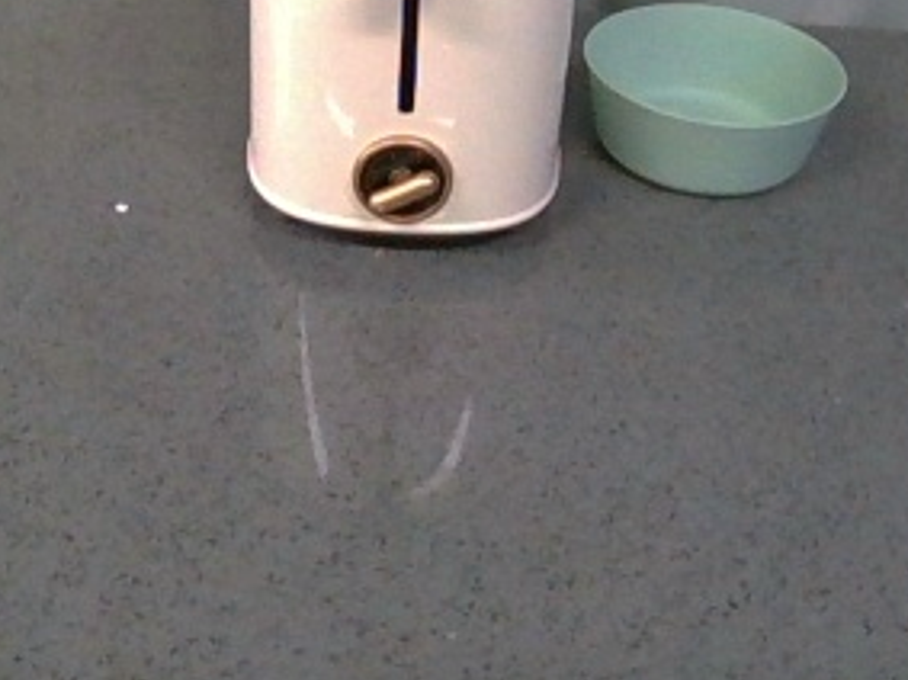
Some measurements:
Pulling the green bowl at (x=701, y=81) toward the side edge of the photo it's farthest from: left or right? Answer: left
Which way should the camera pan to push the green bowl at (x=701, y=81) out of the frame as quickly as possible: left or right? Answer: left
